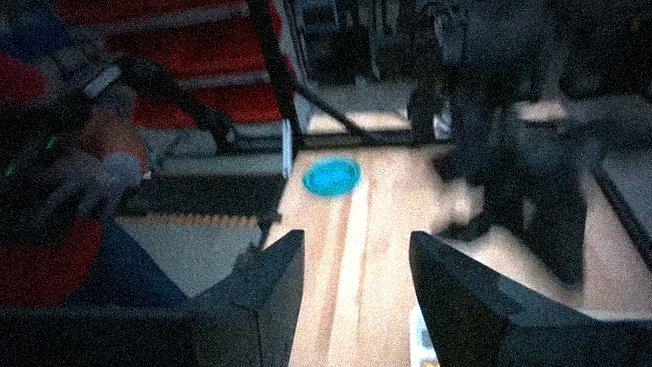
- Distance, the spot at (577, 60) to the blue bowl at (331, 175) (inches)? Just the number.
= 92.1
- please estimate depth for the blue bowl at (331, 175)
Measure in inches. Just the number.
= 35.1
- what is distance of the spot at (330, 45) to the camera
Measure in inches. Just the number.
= 117.8
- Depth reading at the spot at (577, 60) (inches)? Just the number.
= 88.6
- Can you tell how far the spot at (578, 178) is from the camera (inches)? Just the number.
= 9.5
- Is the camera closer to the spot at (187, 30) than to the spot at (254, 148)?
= no
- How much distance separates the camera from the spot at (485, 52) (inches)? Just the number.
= 10.3
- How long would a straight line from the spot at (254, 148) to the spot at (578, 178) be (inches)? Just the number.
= 35.8
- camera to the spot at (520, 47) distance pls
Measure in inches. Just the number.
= 9.6
